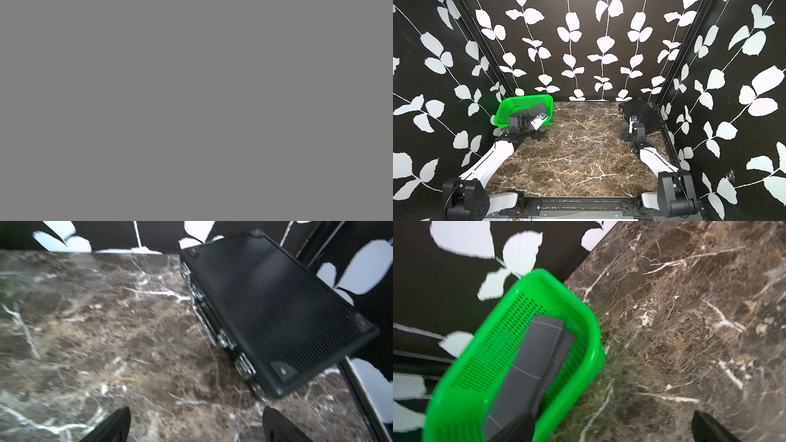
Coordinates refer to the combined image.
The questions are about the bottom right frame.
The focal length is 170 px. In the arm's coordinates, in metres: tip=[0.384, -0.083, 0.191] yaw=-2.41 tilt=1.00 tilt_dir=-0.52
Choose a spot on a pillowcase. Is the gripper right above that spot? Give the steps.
Pillowcase: at (531, 361)
Spot straight below the gripper: (668, 416)
Offset right in the picture: about -0.242 m
Offset up in the picture: about 0.091 m
Picture right, in the arm's axes = (cos(yaw), sin(yaw)) = (cos(-2.41), sin(-2.41)) = (-0.744, -0.668)
Picture up, in the arm's axes = (-sin(yaw), cos(yaw)) = (0.668, -0.744)
Move = offset right * picture right + offset up * picture up = -0.242 * (-0.744, -0.668) + 0.091 * (0.668, -0.744) = (0.241, 0.094) m
New position = tip + move = (0.384, -0.083) + (0.241, 0.094) = (0.625, 0.011) m
Length of the move = sqrt(0.241^2 + 0.094^2) = 0.259 m
Lined up (within 0.02 m)? 0.259 >= 0.02, so no
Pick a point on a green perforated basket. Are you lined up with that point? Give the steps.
Green perforated basket: at (592, 325)
Spot straight below the gripper: (668, 416)
Offset right in the picture: about -0.081 m
Offset up in the picture: about 0.117 m
Picture right, in the arm's axes = (cos(yaw), sin(yaw)) = (cos(-2.41), sin(-2.41)) = (-0.744, -0.668)
Picture up, in the arm's axes = (-sin(yaw), cos(yaw)) = (0.668, -0.744)
Move = offset right * picture right + offset up * picture up = -0.081 * (-0.744, -0.668) + 0.117 * (0.668, -0.744) = (0.138, -0.033) m
New position = tip + move = (0.384, -0.083) + (0.138, -0.033) = (0.522, -0.116) m
Length of the move = sqrt(0.138^2 + (-0.033)^2) = 0.142 m
Lined up (within 0.02 m)? 0.142 >= 0.02, so no
